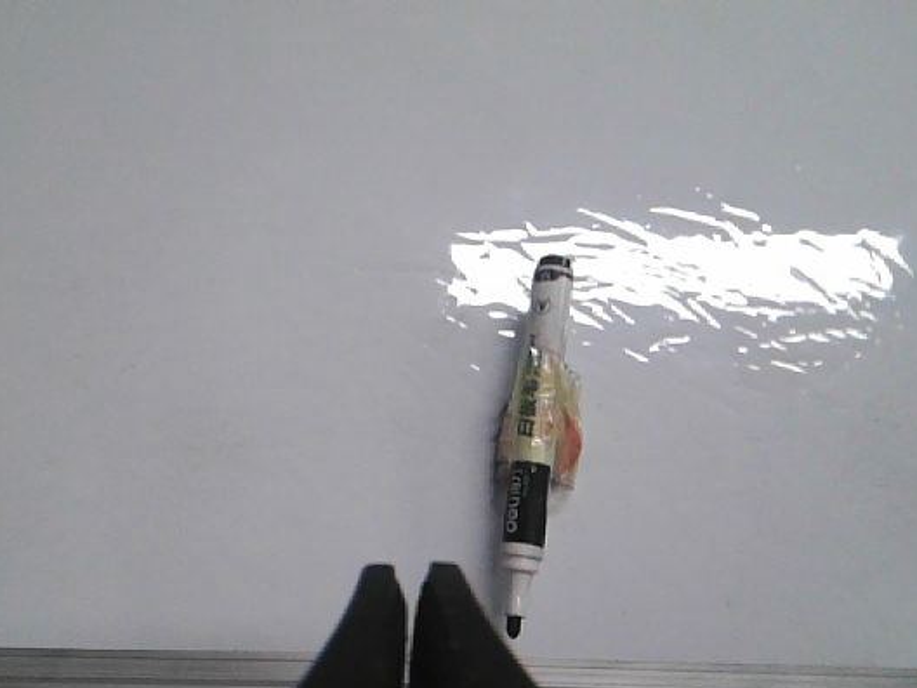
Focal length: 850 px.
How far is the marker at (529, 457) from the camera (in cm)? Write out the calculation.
True span ≈ 13.6 cm
Endpoints: (511, 636), (550, 256)
Span in pixels = √((550 − 511)² + (636 − 256)²) = 382 px
Distance = focal length × true span ÷ span in pixels = 850 × 13.6 ÷ 382 = 30.3 cm
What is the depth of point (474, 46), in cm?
38.2
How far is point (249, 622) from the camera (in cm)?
28.8
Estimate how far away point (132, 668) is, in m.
0.281
